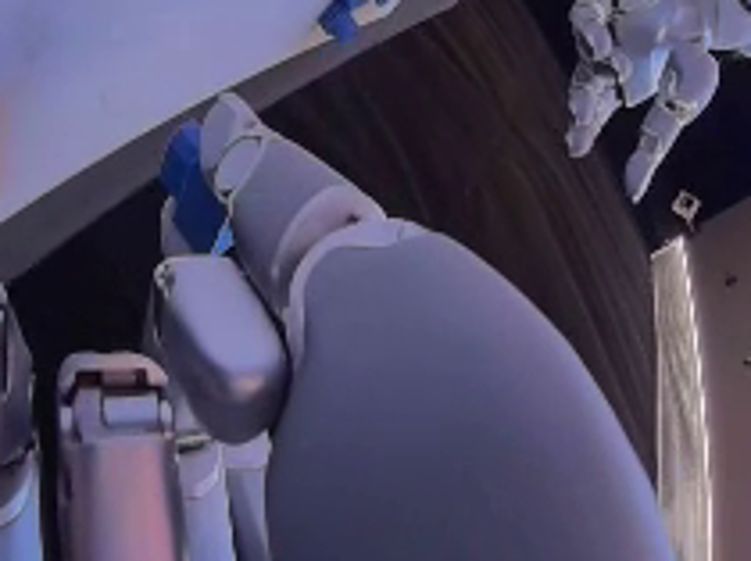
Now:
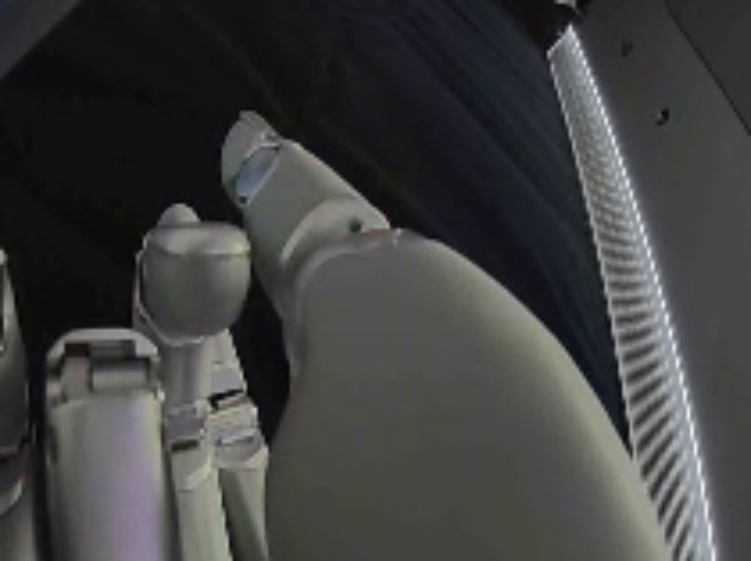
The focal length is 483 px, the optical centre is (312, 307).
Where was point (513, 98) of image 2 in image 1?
[617, 288]
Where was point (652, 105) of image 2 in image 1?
[743, 344]
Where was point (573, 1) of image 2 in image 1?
[690, 215]
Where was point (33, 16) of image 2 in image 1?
[313, 63]
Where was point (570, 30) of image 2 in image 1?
[679, 241]
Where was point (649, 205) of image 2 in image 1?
[718, 439]
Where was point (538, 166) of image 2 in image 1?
[625, 362]
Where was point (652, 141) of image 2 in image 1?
[735, 378]
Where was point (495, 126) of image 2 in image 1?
[596, 310]
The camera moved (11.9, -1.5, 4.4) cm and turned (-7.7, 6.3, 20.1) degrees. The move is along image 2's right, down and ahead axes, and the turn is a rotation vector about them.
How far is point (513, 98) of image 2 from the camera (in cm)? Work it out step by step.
In image 1: (617, 288)
Lens distortion: too large to triangulate
Depth ≈ 198.4 cm
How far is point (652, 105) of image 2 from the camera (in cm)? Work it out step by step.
In image 1: (743, 344)
Lens distortion: too large to triangulate
Depth ≈ 182.1 cm
